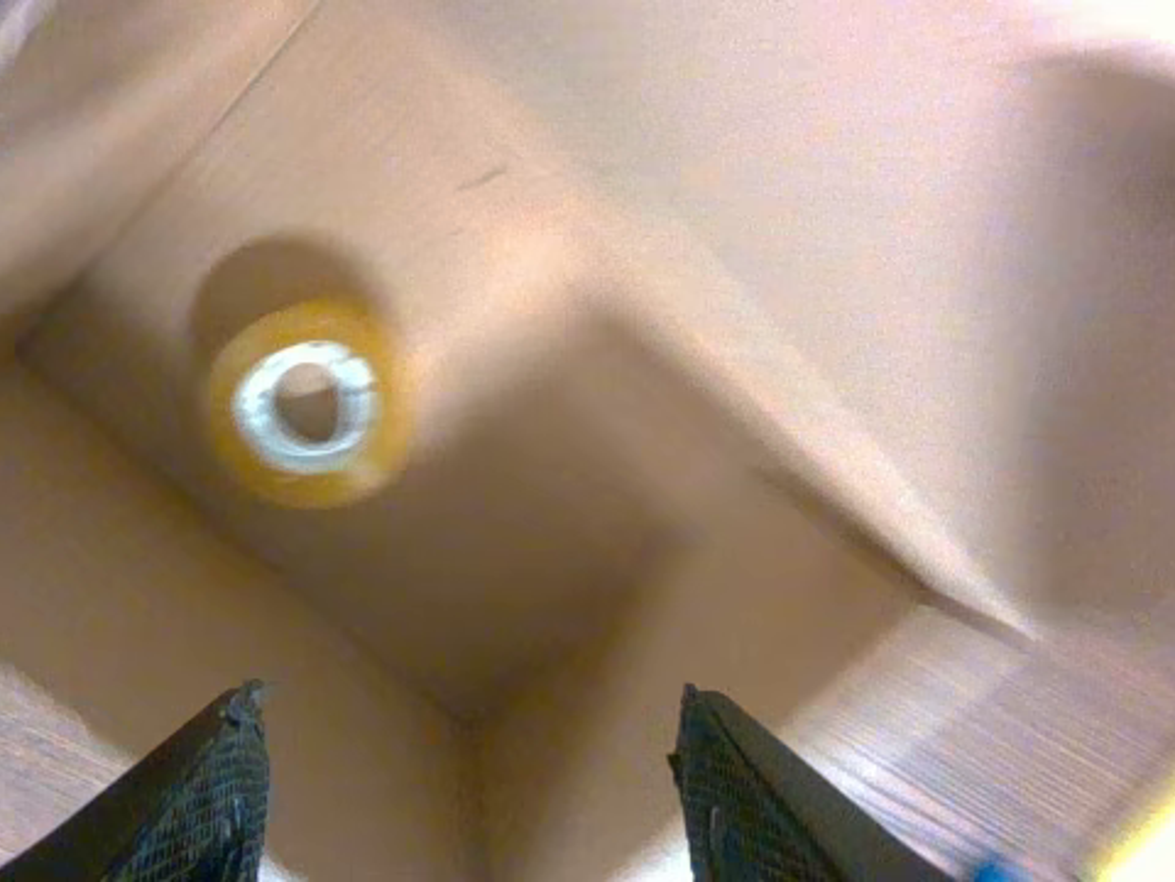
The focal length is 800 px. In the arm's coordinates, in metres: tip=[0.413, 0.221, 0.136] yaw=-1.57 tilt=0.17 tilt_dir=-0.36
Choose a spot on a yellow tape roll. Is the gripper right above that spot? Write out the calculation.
Yellow tape roll: at (302, 474)
Going straight down, the gripper lands at: (450, 428)
Error right in the image ≈ -0.041 m
Error up in the image ≈ -0.010 m
Image right, in the arm's axes = (cos(yaw), sin(yaw)) = (cos(-1.57), sin(-1.57)) = (0.001, -1.000)
Image up, in the arm's axes = (-sin(yaw), cos(yaw)) = (1.000, 0.001)
Move = error right × image right + error up × image up = -0.041 × (0.001, -1.000) + (-0.010) × (1.000, 0.001) = (-0.010, 0.041) m
New position = tip + move = (0.413, 0.221) + (-0.010, 0.041) = (0.403, 0.262) m
Length of the move = √((-0.010)² + 0.041²) = 0.042 m
Lined up (within 0.02 m)? 0.042 ≥ 0.02, so no
